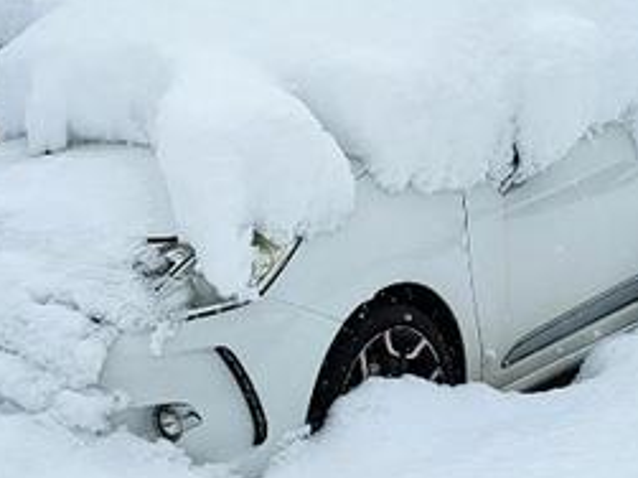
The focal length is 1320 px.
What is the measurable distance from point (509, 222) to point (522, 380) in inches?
22.3

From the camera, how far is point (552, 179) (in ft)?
15.1

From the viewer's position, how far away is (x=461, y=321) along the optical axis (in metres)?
4.27

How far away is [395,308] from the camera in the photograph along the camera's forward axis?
4.07m

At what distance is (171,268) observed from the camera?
12.4ft

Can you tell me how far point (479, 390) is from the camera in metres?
4.18

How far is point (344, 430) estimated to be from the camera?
384 cm

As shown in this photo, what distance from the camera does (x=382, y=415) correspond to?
12.7 ft

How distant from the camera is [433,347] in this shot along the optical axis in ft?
13.8

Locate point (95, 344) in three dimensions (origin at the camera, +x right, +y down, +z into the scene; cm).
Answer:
(-60, 28, 364)

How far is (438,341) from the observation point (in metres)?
4.22

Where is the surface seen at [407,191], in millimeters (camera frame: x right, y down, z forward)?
(283, -147, 4125)

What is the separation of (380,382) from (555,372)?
3.20 feet

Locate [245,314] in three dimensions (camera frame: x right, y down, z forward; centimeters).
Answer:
(-20, 21, 369)
